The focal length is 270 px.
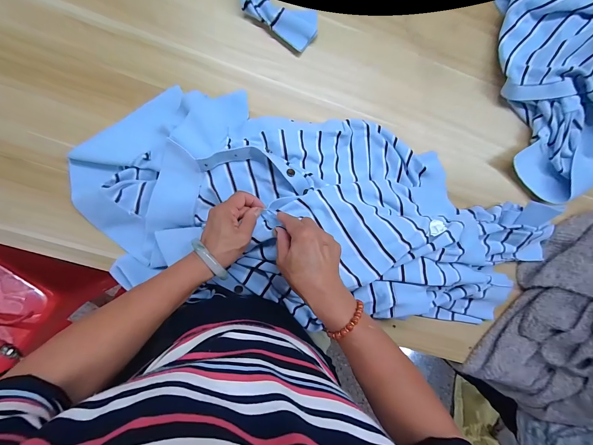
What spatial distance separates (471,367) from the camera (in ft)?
1.881

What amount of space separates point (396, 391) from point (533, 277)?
45.1 centimetres

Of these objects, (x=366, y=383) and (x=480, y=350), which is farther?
(x=480, y=350)

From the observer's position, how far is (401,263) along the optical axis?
0.428 m

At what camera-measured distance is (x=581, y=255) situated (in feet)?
1.733

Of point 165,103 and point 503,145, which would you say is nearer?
point 165,103

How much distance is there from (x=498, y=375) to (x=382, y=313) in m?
0.334

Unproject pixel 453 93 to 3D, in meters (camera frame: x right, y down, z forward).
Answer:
(0.293, -0.242, 0.510)

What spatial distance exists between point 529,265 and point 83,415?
2.386 feet

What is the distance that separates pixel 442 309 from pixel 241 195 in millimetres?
464

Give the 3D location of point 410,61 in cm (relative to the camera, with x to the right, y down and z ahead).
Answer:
(19.9, -27.9, 47.4)

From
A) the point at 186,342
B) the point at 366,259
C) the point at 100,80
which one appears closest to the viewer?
the point at 186,342

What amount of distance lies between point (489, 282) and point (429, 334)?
0.516ft

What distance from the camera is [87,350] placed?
0.278m

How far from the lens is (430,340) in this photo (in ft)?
1.872

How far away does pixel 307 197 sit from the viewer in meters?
0.429

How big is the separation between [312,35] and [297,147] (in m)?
0.199

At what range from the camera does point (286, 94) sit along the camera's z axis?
0.485 meters

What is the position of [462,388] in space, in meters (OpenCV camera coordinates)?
(0.844, 0.845, 1.383)

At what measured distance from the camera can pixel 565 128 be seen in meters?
0.499

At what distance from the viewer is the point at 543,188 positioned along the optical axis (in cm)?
54.4

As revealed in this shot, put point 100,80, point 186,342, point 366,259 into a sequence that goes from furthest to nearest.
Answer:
1. point 100,80
2. point 366,259
3. point 186,342

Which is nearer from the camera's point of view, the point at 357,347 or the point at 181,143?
the point at 357,347
